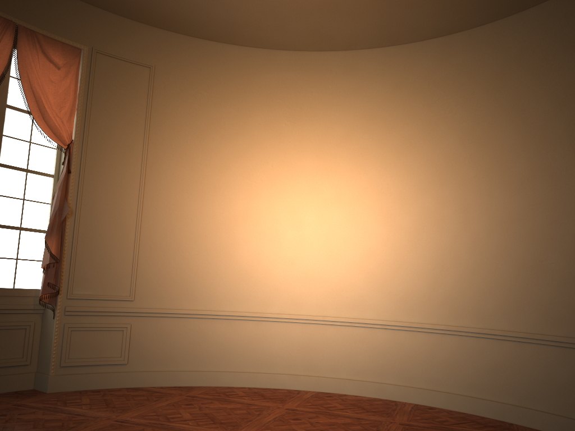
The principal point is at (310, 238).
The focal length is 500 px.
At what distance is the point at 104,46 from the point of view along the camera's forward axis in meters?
5.69

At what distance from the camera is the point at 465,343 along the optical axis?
17.5ft

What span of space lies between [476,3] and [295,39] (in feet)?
7.04

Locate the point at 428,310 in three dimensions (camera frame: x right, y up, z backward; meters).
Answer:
(1.33, -0.81, -5.60)

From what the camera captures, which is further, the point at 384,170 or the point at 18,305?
the point at 384,170

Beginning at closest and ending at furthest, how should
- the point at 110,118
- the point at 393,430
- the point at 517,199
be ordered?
the point at 393,430 → the point at 517,199 → the point at 110,118

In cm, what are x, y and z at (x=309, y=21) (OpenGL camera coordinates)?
(-1, 250, -573)

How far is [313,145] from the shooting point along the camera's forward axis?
20.6 ft

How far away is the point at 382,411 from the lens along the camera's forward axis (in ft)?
16.7

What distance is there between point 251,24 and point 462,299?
3.99 metres

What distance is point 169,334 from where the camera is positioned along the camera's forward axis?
19.2 ft

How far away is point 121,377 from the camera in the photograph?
555 centimetres

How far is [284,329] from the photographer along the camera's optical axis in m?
6.07

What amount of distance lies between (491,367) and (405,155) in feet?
8.43

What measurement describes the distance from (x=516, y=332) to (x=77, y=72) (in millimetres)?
5414

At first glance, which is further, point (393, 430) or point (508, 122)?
point (508, 122)

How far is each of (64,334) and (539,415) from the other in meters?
4.83

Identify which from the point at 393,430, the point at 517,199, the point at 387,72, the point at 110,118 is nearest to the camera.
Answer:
the point at 393,430

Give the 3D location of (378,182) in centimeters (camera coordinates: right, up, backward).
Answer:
(82, 68, -605)

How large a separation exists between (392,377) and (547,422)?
167 centimetres

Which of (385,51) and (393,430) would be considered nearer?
(393,430)

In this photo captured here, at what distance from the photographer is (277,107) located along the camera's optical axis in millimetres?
6360

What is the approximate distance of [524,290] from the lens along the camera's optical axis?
4957 mm
